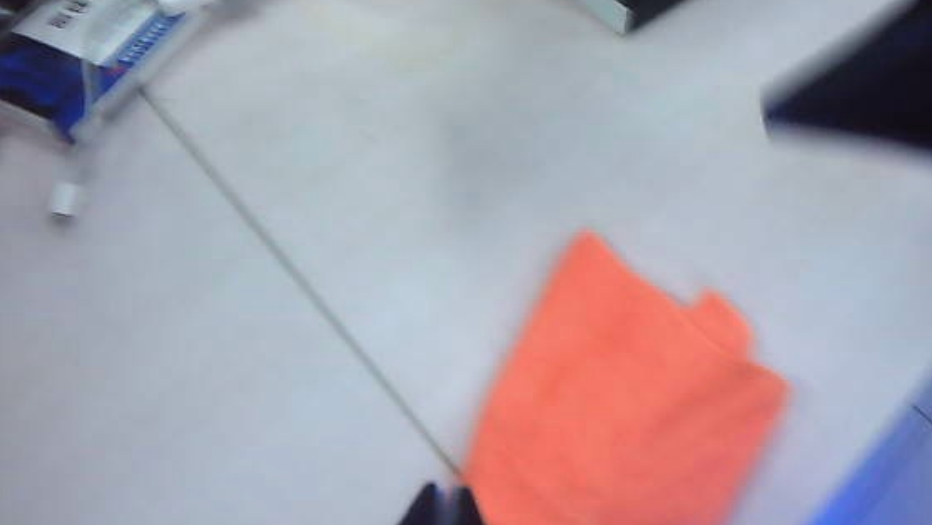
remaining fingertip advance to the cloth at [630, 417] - 10 in
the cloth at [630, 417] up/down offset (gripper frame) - 10 in down
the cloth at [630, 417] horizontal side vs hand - right
